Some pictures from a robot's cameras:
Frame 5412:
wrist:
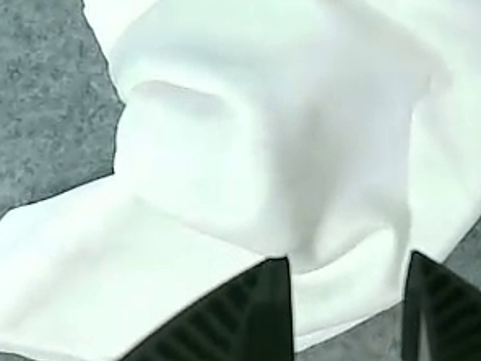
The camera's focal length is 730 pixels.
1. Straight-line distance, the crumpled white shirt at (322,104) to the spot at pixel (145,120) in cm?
5.8cm
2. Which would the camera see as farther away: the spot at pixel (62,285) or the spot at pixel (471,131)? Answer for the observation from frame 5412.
the spot at pixel (62,285)
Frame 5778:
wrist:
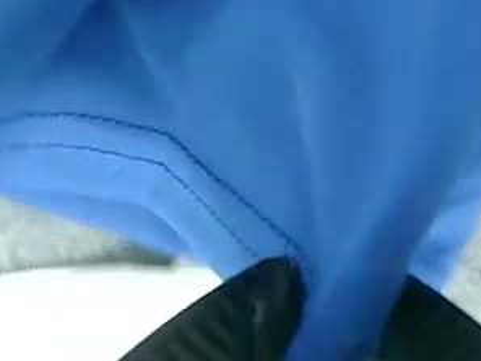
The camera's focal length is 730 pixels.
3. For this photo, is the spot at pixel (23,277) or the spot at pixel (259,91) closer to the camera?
the spot at pixel (259,91)
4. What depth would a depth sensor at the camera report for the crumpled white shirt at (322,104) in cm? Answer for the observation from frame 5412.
21.9cm
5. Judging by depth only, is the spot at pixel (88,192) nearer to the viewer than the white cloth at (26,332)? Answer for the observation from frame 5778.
yep
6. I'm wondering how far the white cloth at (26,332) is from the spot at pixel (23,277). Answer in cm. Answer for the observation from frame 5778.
1.3cm
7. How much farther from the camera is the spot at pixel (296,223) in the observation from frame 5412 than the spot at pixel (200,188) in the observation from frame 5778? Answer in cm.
7.8cm
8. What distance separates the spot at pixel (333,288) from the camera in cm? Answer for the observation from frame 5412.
25.1cm
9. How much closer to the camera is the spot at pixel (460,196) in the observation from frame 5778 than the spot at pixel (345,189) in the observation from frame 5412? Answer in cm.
7.9cm
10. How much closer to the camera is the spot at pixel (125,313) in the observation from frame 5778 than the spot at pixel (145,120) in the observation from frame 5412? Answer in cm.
6.6cm
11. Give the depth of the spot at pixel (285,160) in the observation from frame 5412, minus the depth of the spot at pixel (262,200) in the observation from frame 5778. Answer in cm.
6.9cm
